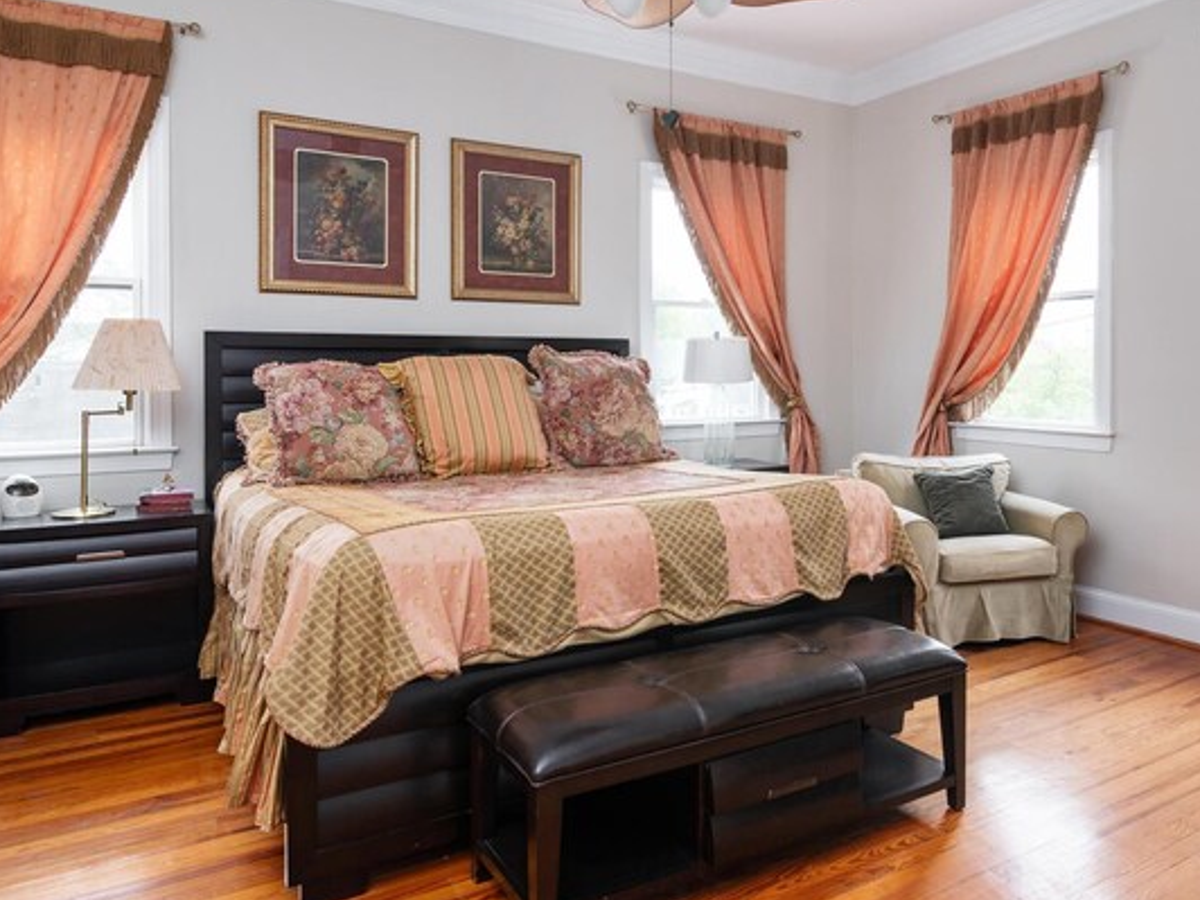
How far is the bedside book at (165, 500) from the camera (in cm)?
361.3
